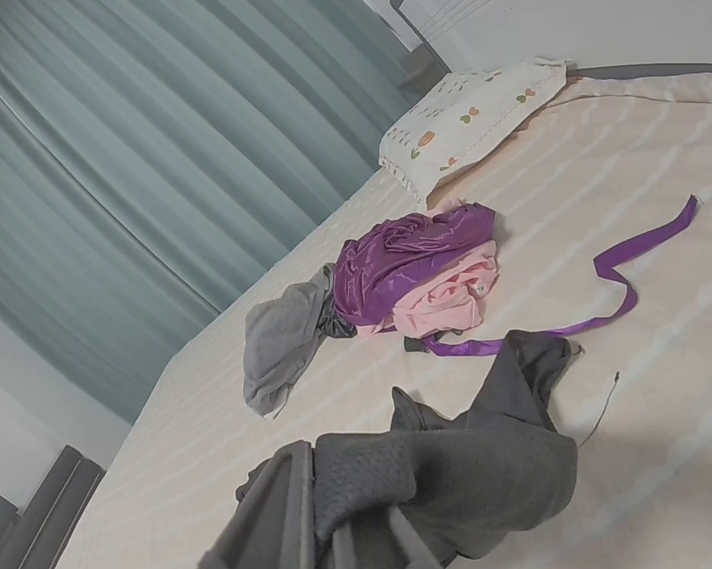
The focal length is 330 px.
<question>How far away from the viewer does the surface at (x=603, y=411) sit?
(a) 0.13 m (b) 0.08 m (c) 0.38 m (d) 0.22 m</question>
<answer>d</answer>
<question>which one is more distant the surface at (x=419, y=90) or the surface at (x=128, y=240)
(a) the surface at (x=128, y=240) (b) the surface at (x=419, y=90)</question>
<answer>a</answer>
<question>Is it more than 0.49 m from the camera to the surface at (x=187, y=47)?
(a) No (b) Yes</question>
<answer>b</answer>
<question>i need the depth for the surface at (x=129, y=141)
(a) 2.70 m (b) 0.36 m (c) 0.70 m (d) 1.37 m</question>
<answer>d</answer>
<question>Please determine how far apart the surface at (x=603, y=411) and the surface at (x=187, y=47) are.
(a) 5.92 m (b) 1.02 m (c) 1.84 m (d) 3.30 m</question>
<answer>c</answer>
<question>From the camera, how far is the surface at (x=262, y=121)?
(a) 3.59 m (b) 2.26 m (c) 1.42 m (d) 5.71 m</question>
<answer>c</answer>
<question>Quick check: how far is the surface at (x=262, y=121) from the surface at (x=79, y=372)?
(a) 2.41 m (b) 1.69 m</question>
<answer>a</answer>
<question>Give me the depth of the surface at (x=79, y=372).
(a) 3.51 m (b) 2.07 m</question>
<answer>b</answer>
